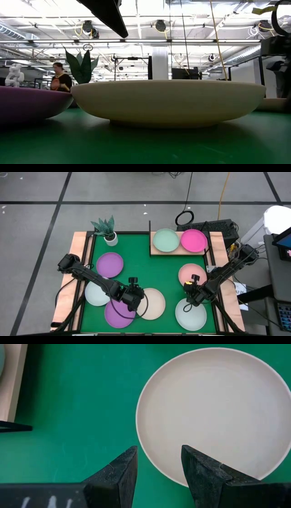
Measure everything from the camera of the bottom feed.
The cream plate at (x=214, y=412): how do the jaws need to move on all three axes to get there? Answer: Right 8.8 centimetres / up 0.2 centimetres / forward 11.4 centimetres.
